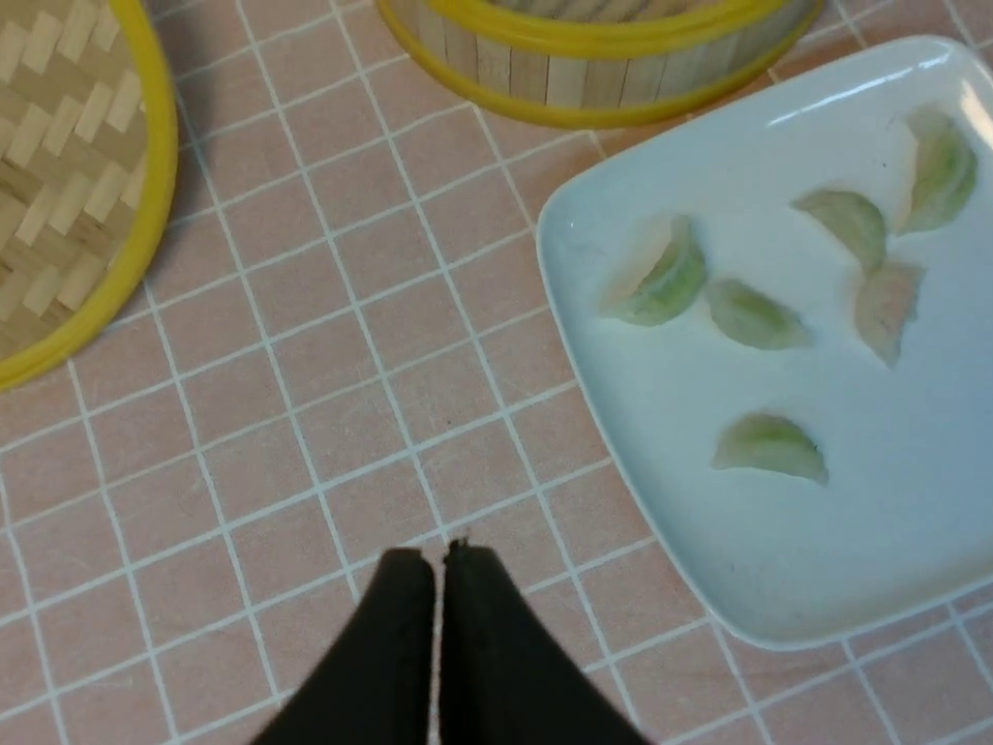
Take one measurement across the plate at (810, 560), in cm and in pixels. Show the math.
Real span ≈ 24.1 cm
Edge pixels: (747, 99), (952, 593)
Span in pixels = √((952 − 747)² + (593 − 99)²) = 535 px
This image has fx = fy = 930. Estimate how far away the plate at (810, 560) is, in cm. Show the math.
Distance from the camera = focal length × real span / span in pixels = 930 × 24.1 / 535 = 41.9 cm
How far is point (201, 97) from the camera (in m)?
0.502
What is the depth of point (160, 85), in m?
0.459
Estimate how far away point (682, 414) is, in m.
0.429
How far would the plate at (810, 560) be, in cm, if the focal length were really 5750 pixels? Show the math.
Distance from the camera = focal length × real span / span in pixels = 5750 × 24.1 / 535 = 259.0 cm
